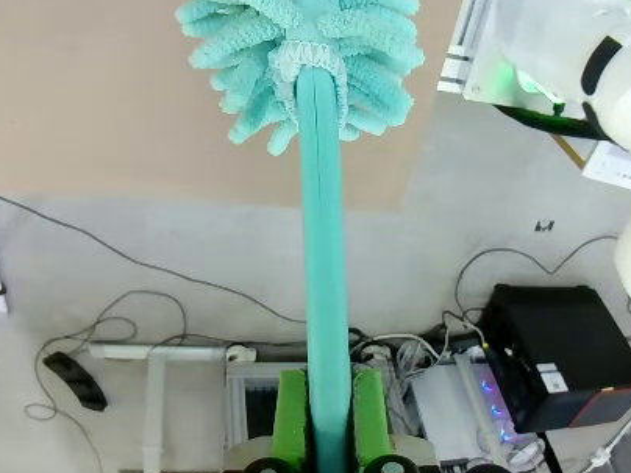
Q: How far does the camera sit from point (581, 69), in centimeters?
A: Around 45.7 centimeters.
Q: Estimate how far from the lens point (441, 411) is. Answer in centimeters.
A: Around 197.1 centimeters.
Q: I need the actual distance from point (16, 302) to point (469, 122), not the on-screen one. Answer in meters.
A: Around 1.545 meters.
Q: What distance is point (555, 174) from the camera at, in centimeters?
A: Around 166.9 centimeters.
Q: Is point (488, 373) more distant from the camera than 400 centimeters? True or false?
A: False.
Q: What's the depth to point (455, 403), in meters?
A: Around 1.998 meters.
